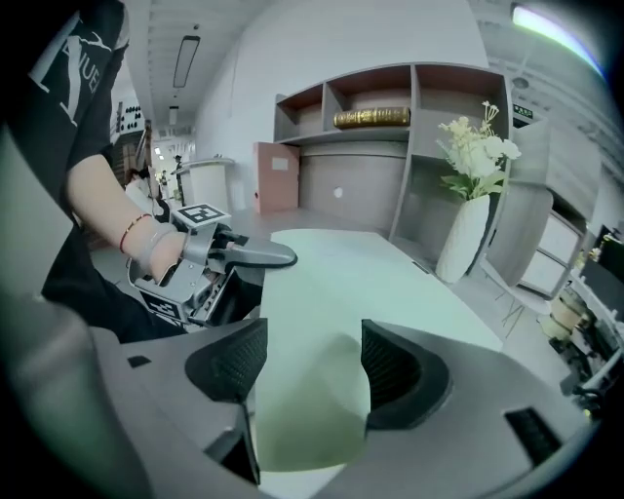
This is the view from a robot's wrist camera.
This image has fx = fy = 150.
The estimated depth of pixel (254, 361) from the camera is 7.0 cm.
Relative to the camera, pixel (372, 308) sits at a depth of 11.4 cm.
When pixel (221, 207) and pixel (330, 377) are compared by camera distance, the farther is pixel (221, 207).
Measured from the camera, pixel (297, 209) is 76.4 cm away.
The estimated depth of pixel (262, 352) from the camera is 8.0 cm.
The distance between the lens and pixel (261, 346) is 8.0 cm.
